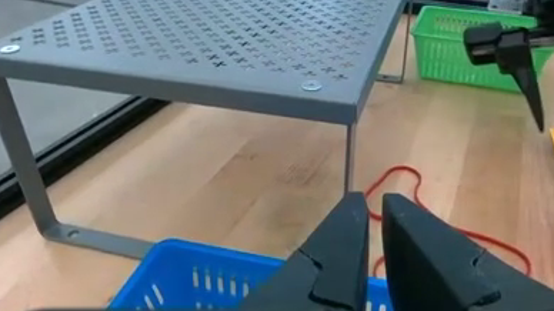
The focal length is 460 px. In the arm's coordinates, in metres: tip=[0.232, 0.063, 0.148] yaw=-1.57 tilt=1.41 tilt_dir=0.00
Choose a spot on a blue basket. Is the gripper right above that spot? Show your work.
Blue basket: pixel (192, 277)
Spot straight below the gripper: below the image
Offset right in the image ≈ -0.081 m
Offset up in the image ≈ 0.082 m
Image right, in the arm's axes = (cos(yaw), sin(yaw)) = (cos(-1.57), sin(-1.57)) = (0.001, -1.000)
Image up, in the arm's axes = (-sin(yaw), cos(yaw)) = (1.000, 0.001)
Move = offset right × image right + offset up × image up = -0.081 × (0.001, -1.000) + 0.082 × (1.000, 0.001) = (0.082, 0.081) m
Goal = tip + move = (0.232, 0.063) + (0.082, 0.081) = (0.314, 0.144) m
Distance to move = √(0.082² + 0.081²) = 0.115 m
Lined up (within 0.02 m)? 0.115 ≥ 0.02, so no
